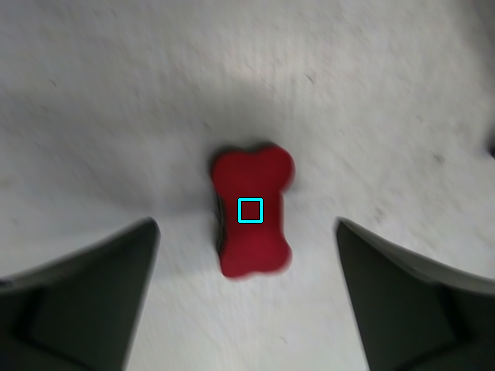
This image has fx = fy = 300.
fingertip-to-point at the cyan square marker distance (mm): 8
